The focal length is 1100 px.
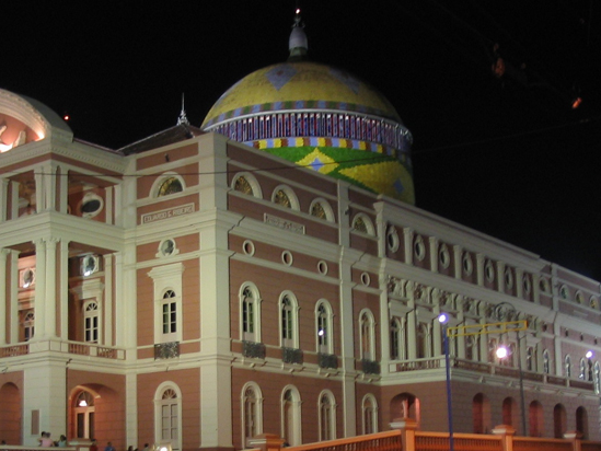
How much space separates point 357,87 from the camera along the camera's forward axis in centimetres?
5524

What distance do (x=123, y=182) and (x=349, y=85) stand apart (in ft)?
54.4

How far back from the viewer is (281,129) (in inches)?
2107

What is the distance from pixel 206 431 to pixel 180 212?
26.4 ft

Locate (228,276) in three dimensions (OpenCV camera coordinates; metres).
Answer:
(-2.60, 1.84, 39.52)

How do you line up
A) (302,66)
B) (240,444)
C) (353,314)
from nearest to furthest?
(240,444)
(353,314)
(302,66)

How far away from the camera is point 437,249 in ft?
176

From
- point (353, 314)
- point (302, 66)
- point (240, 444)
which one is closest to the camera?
point (240, 444)

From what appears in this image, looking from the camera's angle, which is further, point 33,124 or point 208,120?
point 208,120

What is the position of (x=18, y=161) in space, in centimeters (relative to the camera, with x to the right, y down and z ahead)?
(-1045, -237, 4024)

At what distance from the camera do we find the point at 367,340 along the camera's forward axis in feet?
157

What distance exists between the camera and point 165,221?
1588 inches

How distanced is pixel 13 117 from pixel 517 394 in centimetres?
2759

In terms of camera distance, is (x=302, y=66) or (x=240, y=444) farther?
(x=302, y=66)

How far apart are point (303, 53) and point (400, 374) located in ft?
63.7

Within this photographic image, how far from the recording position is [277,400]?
41.1 m

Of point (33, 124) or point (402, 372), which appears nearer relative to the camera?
point (33, 124)

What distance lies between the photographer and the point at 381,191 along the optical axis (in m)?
54.7

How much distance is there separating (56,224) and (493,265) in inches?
1102

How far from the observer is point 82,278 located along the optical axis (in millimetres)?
42640

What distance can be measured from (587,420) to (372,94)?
2234 cm

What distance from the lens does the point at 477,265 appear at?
188 ft

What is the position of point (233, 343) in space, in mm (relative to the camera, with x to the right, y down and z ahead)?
(-2401, 4233, 39433)
